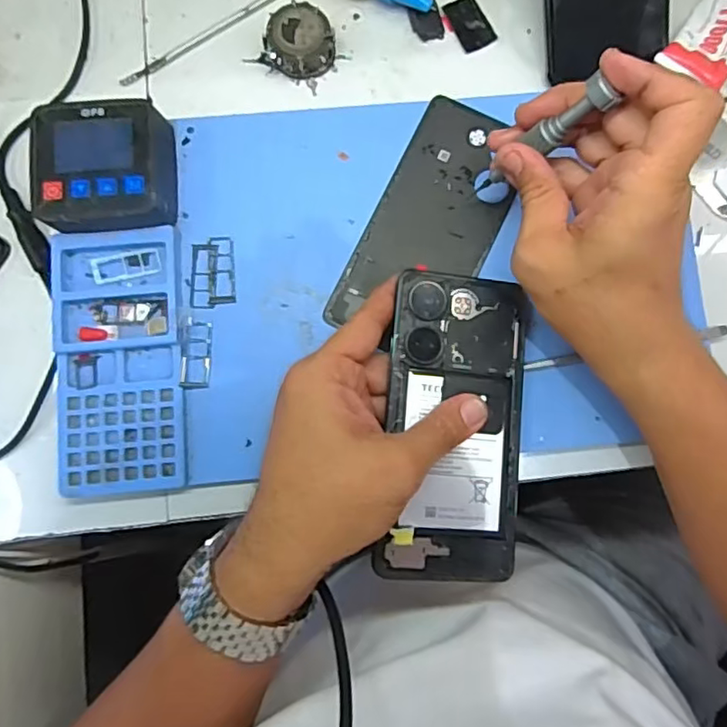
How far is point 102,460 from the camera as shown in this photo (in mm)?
355

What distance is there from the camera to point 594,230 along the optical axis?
0.250 m

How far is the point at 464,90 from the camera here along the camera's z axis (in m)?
0.368

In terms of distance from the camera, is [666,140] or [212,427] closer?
[666,140]

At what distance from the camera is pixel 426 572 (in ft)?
1.024

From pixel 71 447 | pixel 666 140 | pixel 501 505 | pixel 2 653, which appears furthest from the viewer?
pixel 2 653

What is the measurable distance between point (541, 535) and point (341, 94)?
39.0cm

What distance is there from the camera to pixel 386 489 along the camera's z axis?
27.0cm

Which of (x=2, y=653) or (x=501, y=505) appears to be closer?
(x=501, y=505)

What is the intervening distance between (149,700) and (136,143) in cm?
28.4

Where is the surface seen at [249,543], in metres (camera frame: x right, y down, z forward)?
(-0.049, 0.080, 0.280)

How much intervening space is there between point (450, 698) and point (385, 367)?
17.0 cm

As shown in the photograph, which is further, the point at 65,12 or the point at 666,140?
the point at 65,12

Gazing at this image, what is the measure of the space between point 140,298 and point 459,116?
0.222 m

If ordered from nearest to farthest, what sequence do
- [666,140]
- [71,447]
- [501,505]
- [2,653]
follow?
[666,140] → [501,505] → [71,447] → [2,653]

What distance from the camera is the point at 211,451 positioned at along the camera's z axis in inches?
13.93

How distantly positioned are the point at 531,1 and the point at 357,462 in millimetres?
324

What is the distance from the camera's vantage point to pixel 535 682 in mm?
311

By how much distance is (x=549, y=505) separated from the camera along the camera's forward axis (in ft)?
1.841

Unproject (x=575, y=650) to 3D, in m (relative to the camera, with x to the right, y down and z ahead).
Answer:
(0.116, 0.154, 0.322)

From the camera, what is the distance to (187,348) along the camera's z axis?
0.356 metres

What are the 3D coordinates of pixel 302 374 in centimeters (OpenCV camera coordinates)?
(-2.7, 0.4, 28.7)

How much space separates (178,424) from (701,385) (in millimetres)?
279
